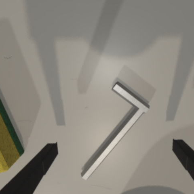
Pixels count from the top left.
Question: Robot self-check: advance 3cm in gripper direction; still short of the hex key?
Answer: no

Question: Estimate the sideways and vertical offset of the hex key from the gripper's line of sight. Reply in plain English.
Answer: To center the hex key on the tool axis, the gripper moves 0.5cm to the right and 0.7cm up.

